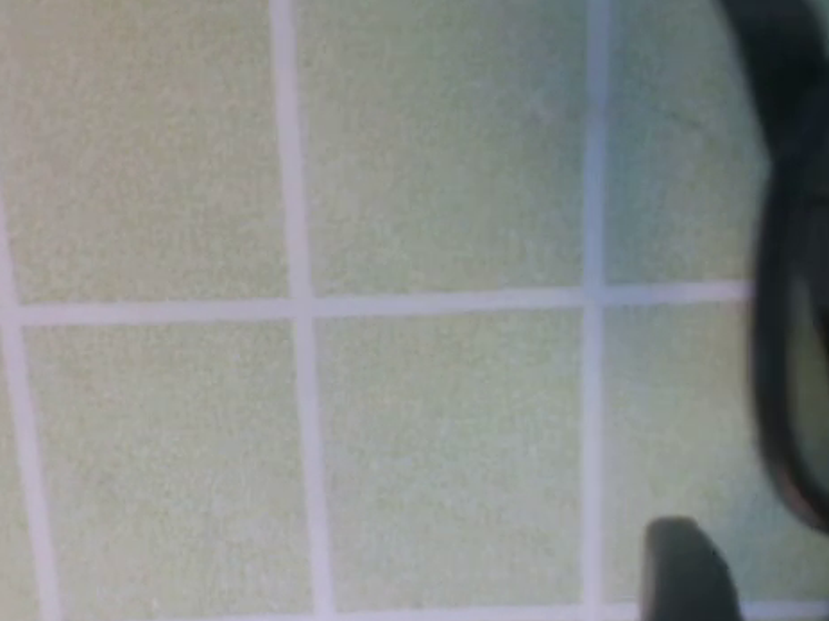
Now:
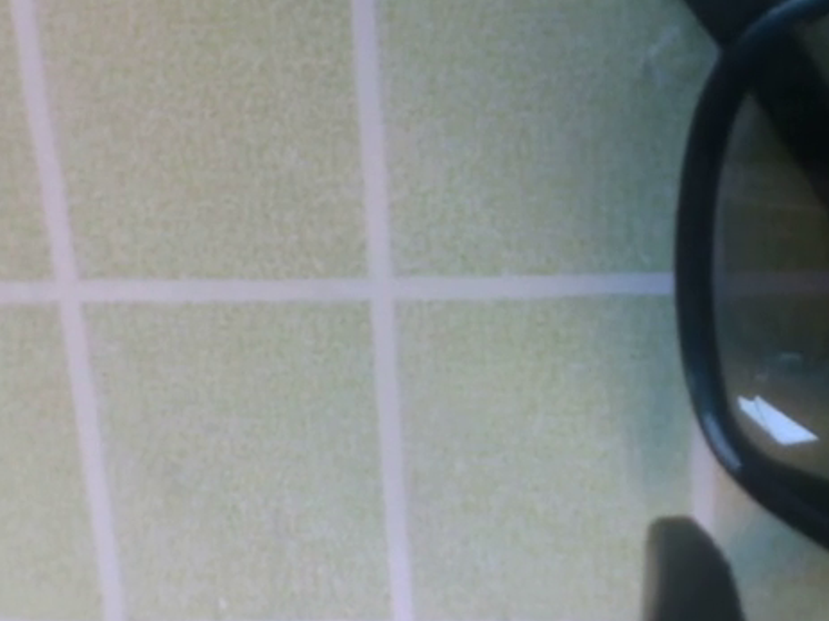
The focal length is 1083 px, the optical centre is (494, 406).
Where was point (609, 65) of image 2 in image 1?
[500, 109]
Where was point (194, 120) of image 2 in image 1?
[128, 157]
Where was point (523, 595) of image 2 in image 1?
[436, 583]
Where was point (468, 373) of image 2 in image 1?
[382, 382]
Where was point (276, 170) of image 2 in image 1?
[204, 202]
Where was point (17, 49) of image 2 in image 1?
out of view
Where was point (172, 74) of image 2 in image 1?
[108, 116]
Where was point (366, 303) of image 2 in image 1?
[287, 320]
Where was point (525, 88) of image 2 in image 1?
[427, 129]
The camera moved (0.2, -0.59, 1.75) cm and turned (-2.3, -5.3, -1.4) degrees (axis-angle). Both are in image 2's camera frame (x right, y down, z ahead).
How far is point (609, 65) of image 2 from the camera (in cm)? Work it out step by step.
Same point in image 1: (500, 109)
Lens distortion: small
With the camera's turn undone = (500, 109) rotated by (2.3, 5.3, 1.4) degrees = (609, 61)
Parallax in y = 61 − 65 = -4 px, too small to triangulate
Depth by eye ≈ 13.6 cm
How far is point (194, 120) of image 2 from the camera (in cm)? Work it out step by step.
Same point in image 1: (128, 157)
Lens distortion: small
With the camera's turn undone = (128, 157) rotated by (2.3, 5.3, 1.4) degrees = (240, 110)
Parallax in x = 240 − 194 = 46 px
Pixels from centre = 240 − 494 = -254 px
Depth = (focal length × move right − pixels from centre × move ahead) / parallax = (1083 × 0.2 − (-254) × 1.75) / 46 = (216.6 − (-444.5)) / 46 = 661.1 / 46 = 14.4 cm
